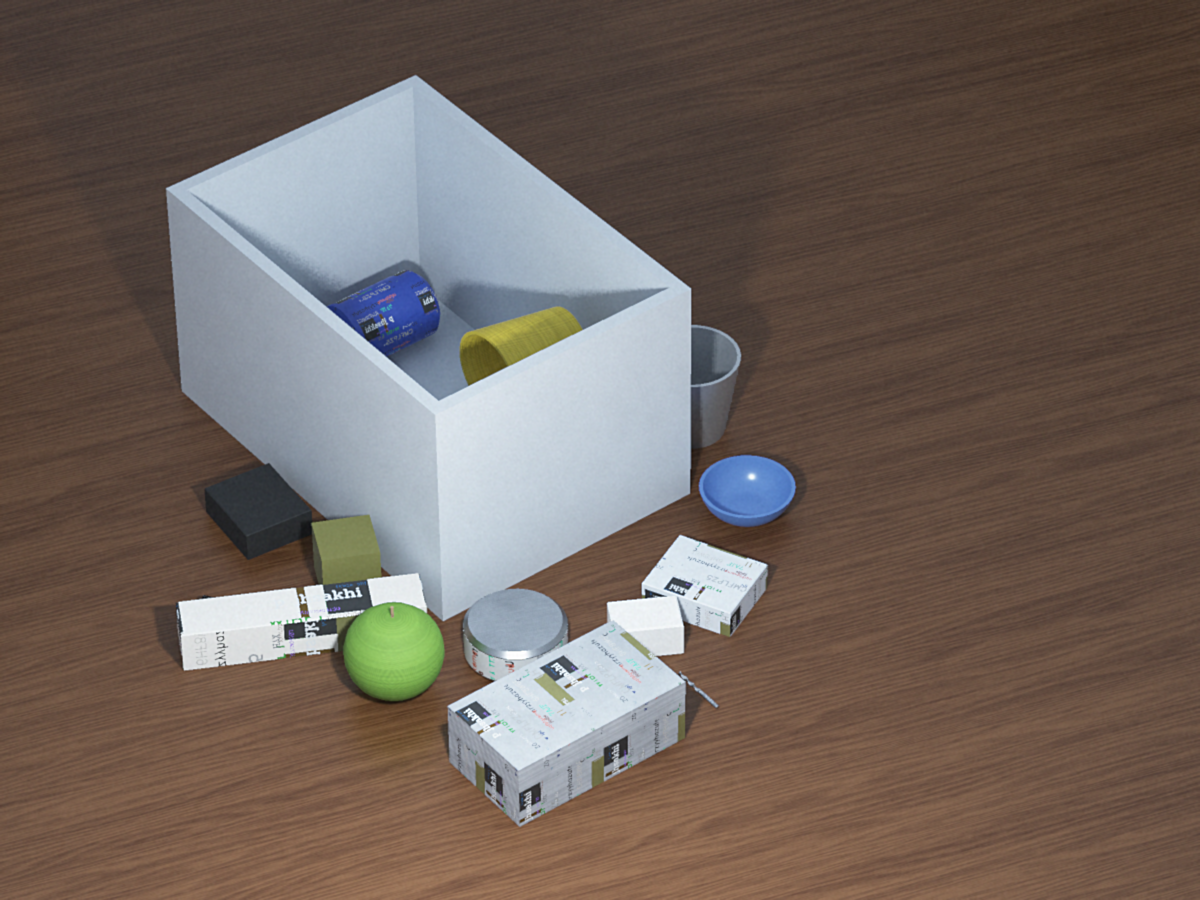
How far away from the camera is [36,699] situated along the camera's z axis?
4.12 m

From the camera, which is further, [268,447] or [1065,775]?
[268,447]

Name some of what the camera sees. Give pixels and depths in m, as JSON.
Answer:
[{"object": "bowl", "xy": [747, 490], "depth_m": 4.304}, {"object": "block", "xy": [651, 623], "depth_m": 4.135}]

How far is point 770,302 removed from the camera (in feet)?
14.78

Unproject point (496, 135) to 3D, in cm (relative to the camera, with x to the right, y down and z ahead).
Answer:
(-9.5, -29.0, 469.8)

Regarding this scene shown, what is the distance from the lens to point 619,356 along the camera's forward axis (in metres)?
4.15

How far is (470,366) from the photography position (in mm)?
4269

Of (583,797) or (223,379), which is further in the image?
(223,379)

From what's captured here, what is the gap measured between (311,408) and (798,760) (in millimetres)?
514

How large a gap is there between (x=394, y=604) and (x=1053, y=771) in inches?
21.39

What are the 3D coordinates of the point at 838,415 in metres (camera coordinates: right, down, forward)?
(0.205, -0.030, 4.386)

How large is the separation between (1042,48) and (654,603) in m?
0.90

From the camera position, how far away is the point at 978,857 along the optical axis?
13.030 feet

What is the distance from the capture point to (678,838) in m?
3.99

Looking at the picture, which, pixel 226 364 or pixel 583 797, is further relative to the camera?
pixel 226 364

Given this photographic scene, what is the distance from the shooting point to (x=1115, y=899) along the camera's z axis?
3935mm

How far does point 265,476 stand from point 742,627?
1.413ft

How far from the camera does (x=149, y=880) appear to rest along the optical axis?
3959mm
